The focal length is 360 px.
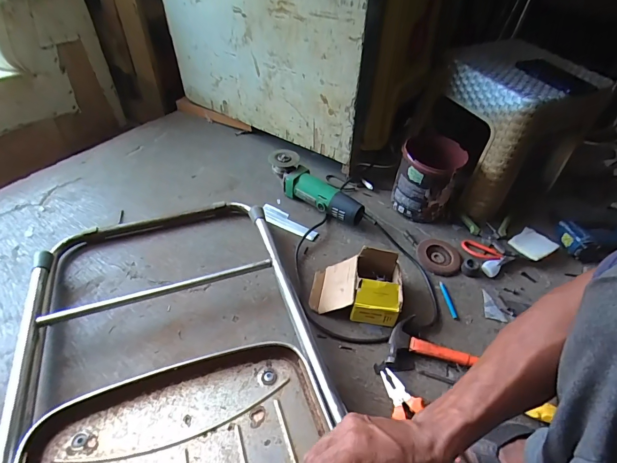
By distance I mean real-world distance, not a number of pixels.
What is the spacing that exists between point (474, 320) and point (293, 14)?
0.687 meters

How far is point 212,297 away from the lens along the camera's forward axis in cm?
67.0

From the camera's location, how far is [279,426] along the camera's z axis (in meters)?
0.486

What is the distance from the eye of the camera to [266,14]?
74.0 cm

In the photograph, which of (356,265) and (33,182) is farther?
(33,182)

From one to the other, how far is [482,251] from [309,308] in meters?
0.413

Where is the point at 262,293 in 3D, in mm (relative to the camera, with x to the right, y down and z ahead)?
(-87, 118, 677)

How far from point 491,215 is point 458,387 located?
60.5cm

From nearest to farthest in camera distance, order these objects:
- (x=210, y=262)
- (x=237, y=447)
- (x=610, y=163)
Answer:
(x=237, y=447)
(x=210, y=262)
(x=610, y=163)

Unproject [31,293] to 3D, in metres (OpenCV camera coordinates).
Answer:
(-0.460, 0.103, 0.595)

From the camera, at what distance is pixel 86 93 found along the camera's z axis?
3.574 ft

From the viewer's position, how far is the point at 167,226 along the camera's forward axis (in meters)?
0.773

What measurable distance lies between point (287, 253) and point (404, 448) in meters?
0.480

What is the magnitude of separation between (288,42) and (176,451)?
756 millimetres

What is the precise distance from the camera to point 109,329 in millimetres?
619

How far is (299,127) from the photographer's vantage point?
902 mm

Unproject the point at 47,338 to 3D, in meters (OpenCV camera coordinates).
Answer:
(-0.430, 0.176, 0.590)

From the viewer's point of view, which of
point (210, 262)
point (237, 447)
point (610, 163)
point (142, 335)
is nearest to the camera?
point (237, 447)

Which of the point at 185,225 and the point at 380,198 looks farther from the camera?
the point at 380,198

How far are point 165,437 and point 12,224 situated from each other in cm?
60.2

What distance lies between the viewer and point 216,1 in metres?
0.790

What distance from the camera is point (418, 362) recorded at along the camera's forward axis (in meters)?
0.605

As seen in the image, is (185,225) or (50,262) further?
(185,225)
